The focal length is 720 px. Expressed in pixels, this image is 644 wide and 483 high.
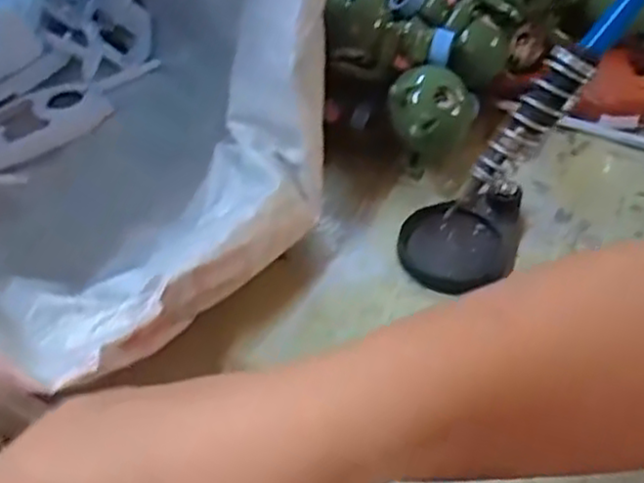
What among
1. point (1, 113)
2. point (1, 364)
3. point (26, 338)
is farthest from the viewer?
point (1, 113)

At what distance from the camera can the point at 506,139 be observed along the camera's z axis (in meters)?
0.42

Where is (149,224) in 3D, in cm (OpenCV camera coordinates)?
(-11.7, -1.2, 48.1)

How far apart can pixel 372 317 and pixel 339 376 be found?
8.57 inches

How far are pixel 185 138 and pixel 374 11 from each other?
0.16 metres

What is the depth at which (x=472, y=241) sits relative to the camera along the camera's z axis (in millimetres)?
462

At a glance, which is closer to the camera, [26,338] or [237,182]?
[26,338]

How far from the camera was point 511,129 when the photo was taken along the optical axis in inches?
16.48

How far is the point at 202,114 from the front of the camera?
54.2 cm

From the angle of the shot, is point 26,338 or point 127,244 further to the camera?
point 127,244

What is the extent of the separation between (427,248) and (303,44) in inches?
5.75

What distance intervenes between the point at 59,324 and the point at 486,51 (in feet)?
1.11

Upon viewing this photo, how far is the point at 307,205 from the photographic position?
16.87 inches

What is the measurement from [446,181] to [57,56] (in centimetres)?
32.3

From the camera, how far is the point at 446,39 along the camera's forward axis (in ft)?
1.57

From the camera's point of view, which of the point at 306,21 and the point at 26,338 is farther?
the point at 306,21

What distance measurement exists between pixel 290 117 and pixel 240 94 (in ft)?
0.14

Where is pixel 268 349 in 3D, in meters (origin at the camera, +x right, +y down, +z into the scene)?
(-0.031, 0.063, 0.417)

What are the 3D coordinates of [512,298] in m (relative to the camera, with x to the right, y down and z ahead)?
(0.063, 0.019, 0.241)

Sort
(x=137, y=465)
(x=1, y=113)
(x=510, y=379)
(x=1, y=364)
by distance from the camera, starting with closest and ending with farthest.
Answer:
(x=137, y=465)
(x=510, y=379)
(x=1, y=364)
(x=1, y=113)

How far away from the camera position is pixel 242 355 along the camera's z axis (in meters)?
0.41

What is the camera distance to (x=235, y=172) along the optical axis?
43.9 centimetres

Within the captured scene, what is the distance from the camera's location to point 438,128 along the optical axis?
45.5 centimetres
